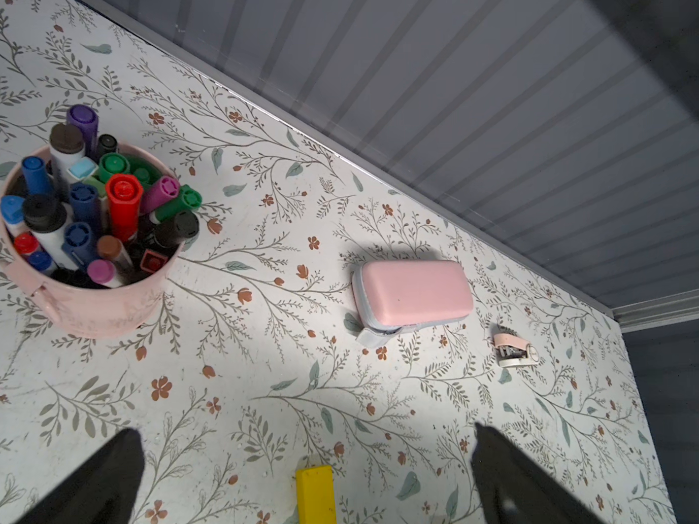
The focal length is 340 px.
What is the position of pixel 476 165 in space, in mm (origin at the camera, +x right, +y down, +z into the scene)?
(183, -135, 531)

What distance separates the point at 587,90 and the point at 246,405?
0.488m

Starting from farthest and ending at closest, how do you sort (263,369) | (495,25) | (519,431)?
(519,431), (495,25), (263,369)

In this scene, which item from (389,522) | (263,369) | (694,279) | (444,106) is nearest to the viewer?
(263,369)

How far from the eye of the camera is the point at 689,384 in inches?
28.27

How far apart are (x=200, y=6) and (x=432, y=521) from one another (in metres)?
0.579

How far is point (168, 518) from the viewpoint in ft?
0.764

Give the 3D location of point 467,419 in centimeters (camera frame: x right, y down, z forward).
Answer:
(13.8, 17.7, 43.8)

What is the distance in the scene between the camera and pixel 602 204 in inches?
22.53

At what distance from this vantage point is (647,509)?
1.930 ft

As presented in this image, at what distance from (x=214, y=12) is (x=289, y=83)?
11.4 cm

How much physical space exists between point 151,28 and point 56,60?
141mm

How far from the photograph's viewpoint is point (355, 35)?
1.271 feet

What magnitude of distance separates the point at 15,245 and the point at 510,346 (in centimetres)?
54.2

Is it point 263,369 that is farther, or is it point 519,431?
point 519,431

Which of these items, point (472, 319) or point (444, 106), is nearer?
point (444, 106)

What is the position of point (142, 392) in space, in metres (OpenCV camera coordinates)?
(-0.161, 0.095, 0.247)

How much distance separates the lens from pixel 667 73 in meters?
0.405

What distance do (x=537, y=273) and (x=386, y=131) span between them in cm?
38.3

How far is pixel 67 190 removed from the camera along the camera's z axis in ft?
0.516

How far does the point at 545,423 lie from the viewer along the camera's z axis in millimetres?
522

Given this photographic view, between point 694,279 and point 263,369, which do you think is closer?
point 263,369

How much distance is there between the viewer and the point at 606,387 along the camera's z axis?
0.652m
